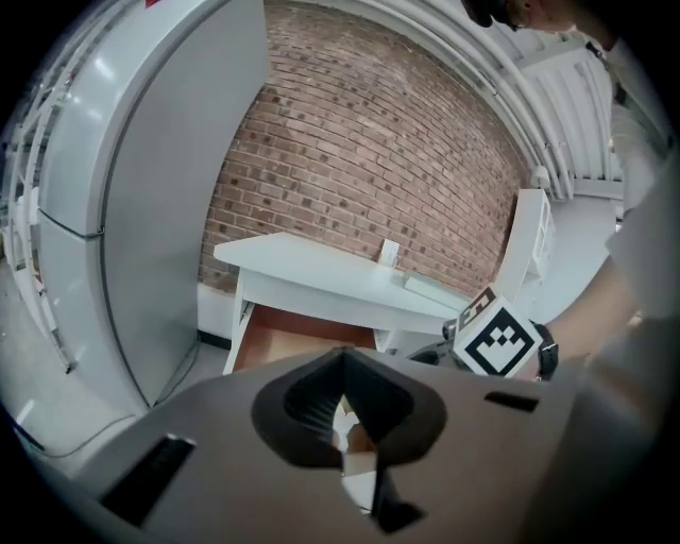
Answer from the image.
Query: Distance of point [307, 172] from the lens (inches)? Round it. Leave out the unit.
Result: 26
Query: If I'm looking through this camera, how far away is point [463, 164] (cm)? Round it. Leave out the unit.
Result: 82
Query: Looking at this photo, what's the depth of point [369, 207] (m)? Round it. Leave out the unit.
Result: 0.78
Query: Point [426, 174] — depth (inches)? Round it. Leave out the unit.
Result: 31
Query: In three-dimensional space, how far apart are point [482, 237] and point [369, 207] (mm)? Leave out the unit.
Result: 1029
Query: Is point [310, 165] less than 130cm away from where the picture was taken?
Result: yes
